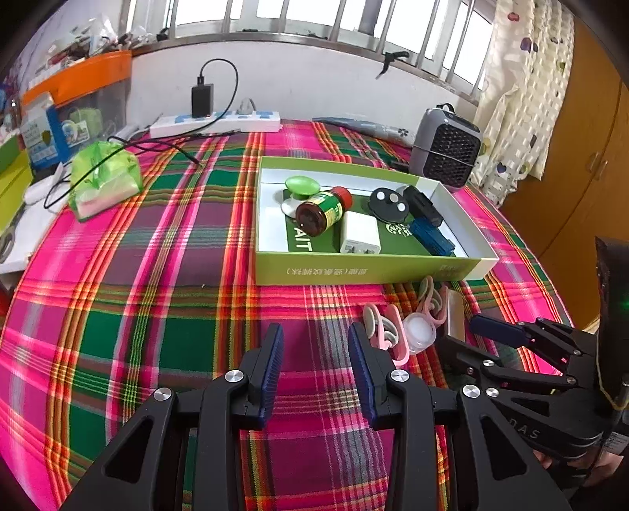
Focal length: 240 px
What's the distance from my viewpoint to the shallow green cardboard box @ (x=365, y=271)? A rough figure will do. 0.18 metres
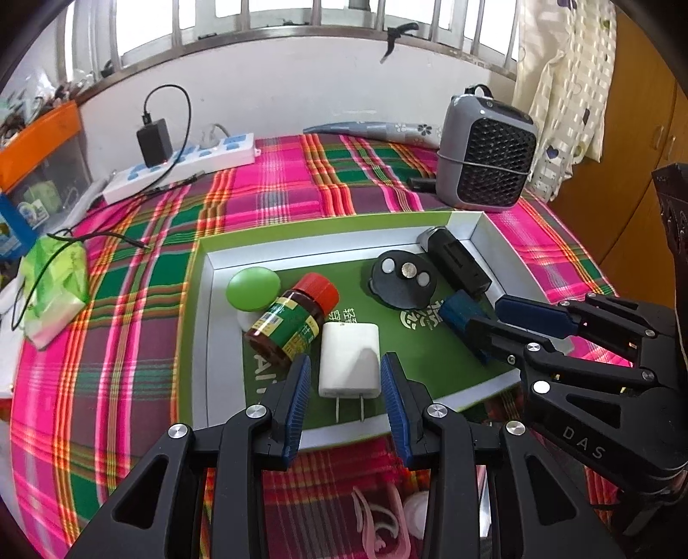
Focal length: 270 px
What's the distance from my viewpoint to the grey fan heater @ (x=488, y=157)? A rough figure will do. 0.21 metres
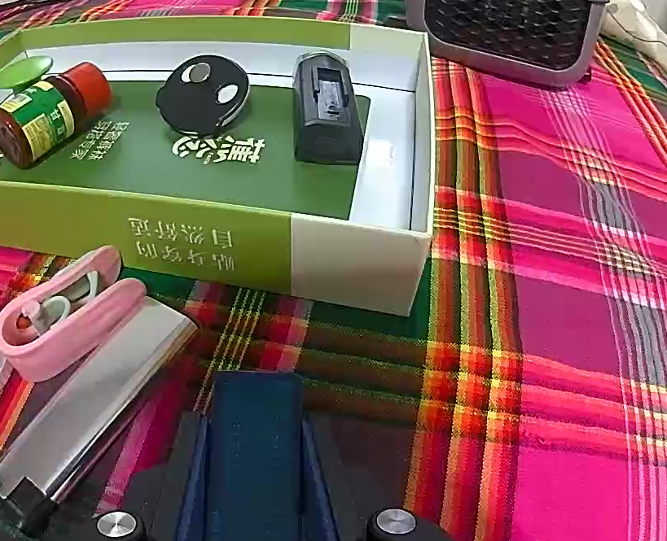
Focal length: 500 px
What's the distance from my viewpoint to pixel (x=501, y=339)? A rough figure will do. 0.15 metres
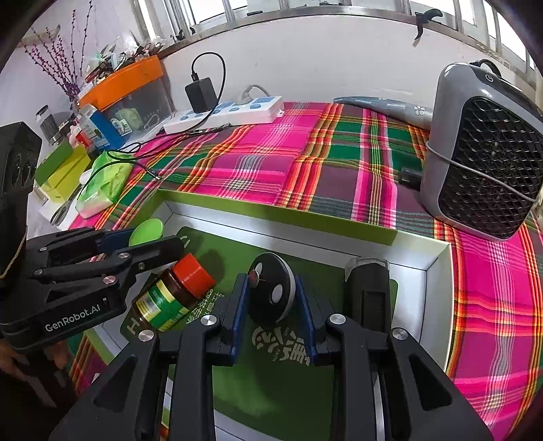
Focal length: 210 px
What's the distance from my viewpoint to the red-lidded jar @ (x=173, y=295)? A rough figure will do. 0.12 metres
